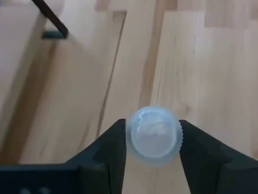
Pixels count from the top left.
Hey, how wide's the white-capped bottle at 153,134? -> 31 mm
